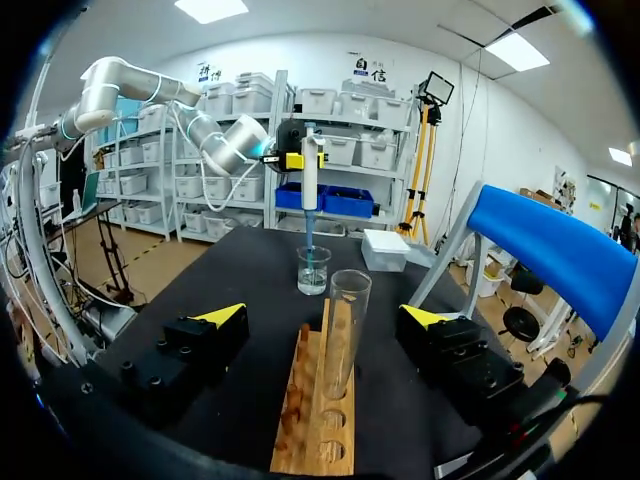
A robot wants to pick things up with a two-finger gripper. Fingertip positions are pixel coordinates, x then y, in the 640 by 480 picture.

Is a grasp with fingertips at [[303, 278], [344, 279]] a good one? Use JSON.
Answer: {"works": false, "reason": "slips"}

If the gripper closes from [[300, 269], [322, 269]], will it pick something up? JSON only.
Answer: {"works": false, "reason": "finger_hits_object"}

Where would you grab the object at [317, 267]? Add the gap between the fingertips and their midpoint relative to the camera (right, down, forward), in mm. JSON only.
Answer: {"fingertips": [[292, 272], [332, 275]], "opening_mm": 75, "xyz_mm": [-21, 75, 391]}

